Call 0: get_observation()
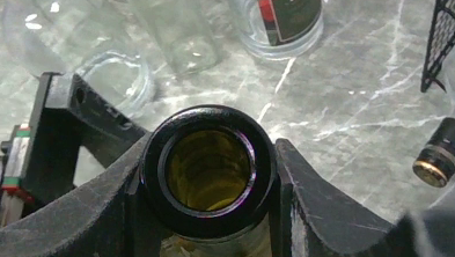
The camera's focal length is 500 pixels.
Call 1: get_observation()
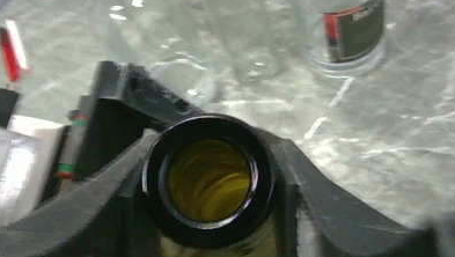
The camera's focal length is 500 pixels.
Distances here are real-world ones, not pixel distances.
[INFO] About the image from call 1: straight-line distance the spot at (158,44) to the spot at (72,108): 0.182 metres
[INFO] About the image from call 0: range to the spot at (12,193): 0.209 metres
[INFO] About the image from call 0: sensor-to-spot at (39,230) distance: 0.081 metres
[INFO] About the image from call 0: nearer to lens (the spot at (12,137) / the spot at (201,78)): the spot at (12,137)
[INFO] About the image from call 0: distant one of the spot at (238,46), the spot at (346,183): the spot at (238,46)
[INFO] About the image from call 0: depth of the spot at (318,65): 0.506 metres
